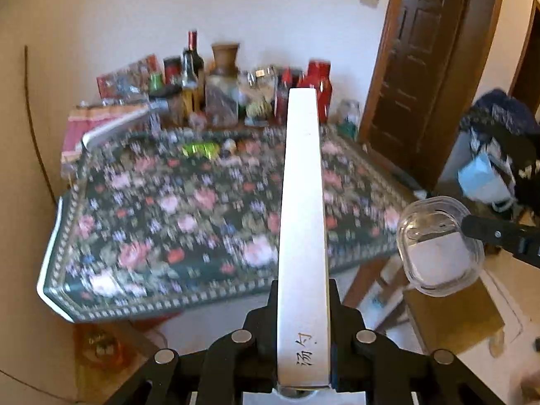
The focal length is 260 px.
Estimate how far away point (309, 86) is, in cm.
64.2
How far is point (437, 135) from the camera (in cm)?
159.9
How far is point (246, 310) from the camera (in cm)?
102.1
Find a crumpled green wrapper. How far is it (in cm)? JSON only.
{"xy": [199, 150], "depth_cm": 55.3}
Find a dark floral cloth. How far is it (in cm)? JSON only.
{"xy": [188, 222], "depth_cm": 39.7}
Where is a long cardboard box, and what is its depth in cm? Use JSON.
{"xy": [302, 222], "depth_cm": 9.5}
